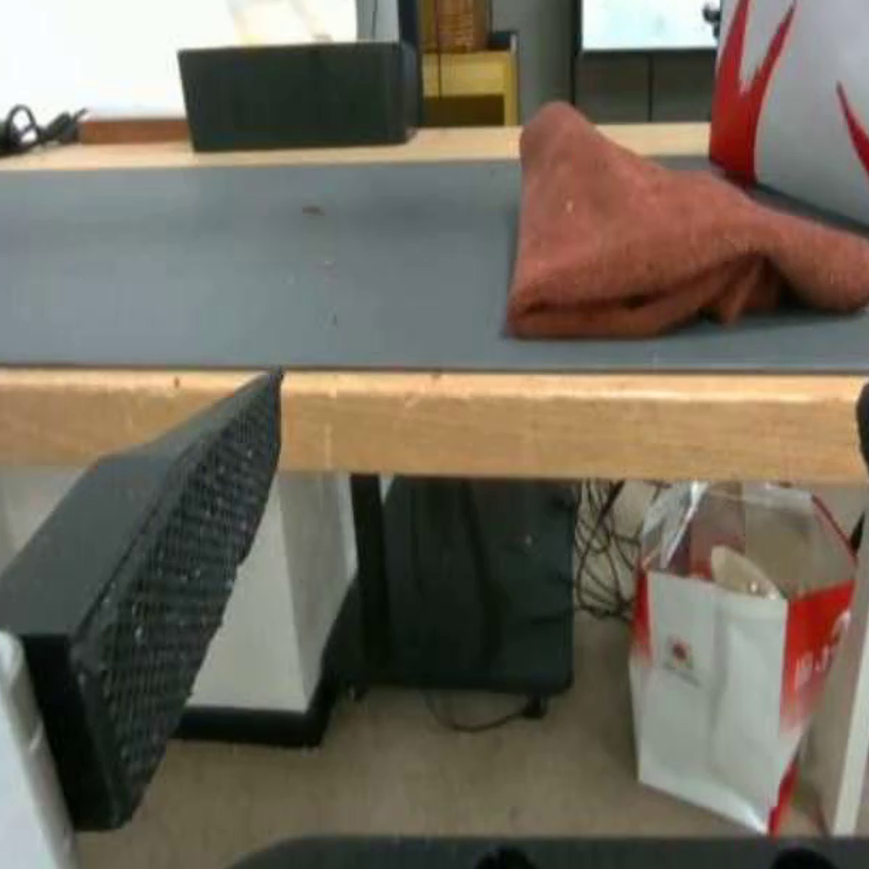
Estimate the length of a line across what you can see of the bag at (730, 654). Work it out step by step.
True size: about 28.3 cm
Edges: (632, 645), (828, 664)
Apparent size = sqrt((828 - 632)^2 + (664 - 645)^2) = 197 px
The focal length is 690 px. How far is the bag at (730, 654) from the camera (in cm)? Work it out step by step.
Distance = focal length * true size / apparent size = 690 * 28.3 / 197 = 99.1 cm
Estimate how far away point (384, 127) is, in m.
0.74
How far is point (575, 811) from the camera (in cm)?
107.5
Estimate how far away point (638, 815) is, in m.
1.06
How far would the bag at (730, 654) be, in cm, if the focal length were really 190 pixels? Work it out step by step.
Distance = focal length * true size / apparent size = 190 * 28.3 / 197 = 27.3 cm
